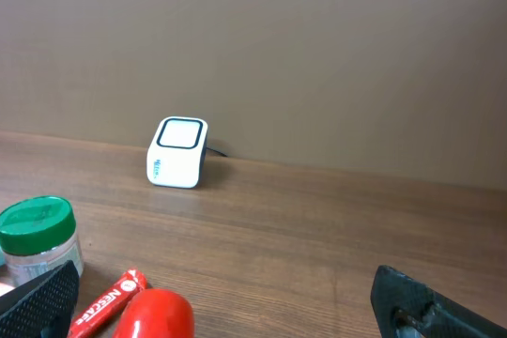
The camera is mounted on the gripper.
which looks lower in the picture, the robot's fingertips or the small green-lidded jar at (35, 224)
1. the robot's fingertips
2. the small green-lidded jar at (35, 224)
1. the robot's fingertips
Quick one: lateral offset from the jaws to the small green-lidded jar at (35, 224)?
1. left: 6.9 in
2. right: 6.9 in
1. left: 6.9 in
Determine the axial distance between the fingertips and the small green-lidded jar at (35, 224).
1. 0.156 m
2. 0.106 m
1. 0.156 m
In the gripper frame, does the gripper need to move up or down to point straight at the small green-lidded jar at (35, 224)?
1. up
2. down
2. down
